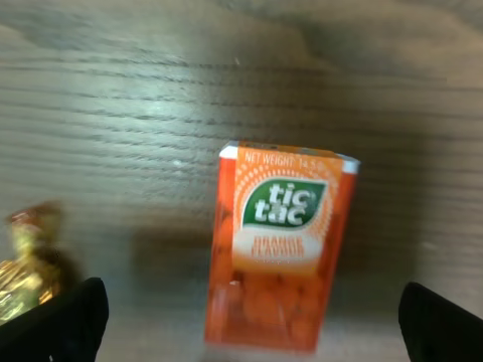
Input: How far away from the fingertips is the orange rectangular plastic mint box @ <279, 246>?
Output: Approximately 2.0 centimetres.
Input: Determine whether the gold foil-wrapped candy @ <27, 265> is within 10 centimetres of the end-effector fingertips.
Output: Yes.
